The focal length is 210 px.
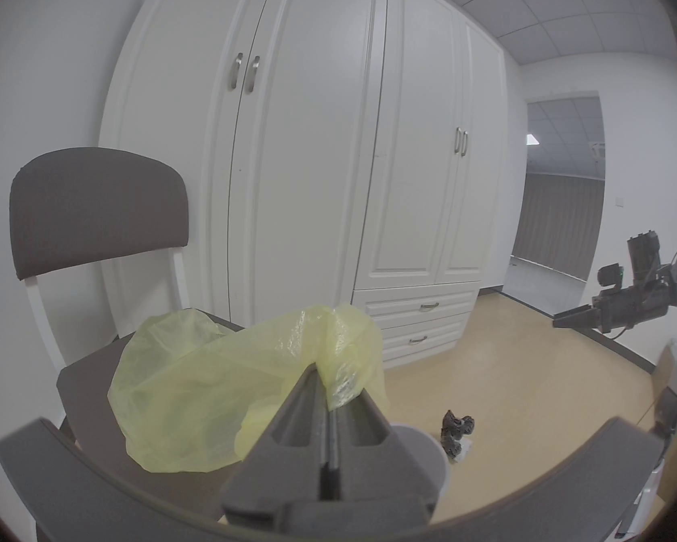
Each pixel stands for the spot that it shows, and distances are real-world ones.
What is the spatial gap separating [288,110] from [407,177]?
1.408 feet

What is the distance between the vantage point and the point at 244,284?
0.569m

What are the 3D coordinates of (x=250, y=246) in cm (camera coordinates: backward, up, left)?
(-54.1, 6.5, 23.9)

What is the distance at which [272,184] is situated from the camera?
506 mm

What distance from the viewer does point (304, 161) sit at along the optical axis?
1.689ft

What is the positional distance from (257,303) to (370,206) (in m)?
0.459

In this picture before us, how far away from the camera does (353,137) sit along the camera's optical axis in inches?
21.18

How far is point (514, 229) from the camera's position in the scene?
6.778 feet

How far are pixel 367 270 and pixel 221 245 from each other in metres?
0.462

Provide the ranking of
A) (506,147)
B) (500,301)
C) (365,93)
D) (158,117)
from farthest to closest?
(500,301) > (506,147) > (365,93) > (158,117)

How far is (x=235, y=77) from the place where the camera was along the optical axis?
1.186 feet

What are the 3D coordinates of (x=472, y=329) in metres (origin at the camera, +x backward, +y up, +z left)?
(-1.411, -0.450, -1.010)

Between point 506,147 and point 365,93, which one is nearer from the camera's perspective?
point 365,93

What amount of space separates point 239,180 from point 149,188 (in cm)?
21.9

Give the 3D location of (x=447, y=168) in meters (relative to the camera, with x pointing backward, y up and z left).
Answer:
(-0.699, 0.387, -0.425)

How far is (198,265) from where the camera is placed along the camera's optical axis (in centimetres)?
50.1

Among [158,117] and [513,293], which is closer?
[158,117]

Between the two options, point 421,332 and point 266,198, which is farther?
point 421,332

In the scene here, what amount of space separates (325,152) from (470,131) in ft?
2.189

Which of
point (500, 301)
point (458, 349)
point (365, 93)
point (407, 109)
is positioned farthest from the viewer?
point (500, 301)

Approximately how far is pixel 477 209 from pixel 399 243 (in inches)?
18.58

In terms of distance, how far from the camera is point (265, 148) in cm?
46.6

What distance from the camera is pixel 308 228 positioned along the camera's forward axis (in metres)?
0.585
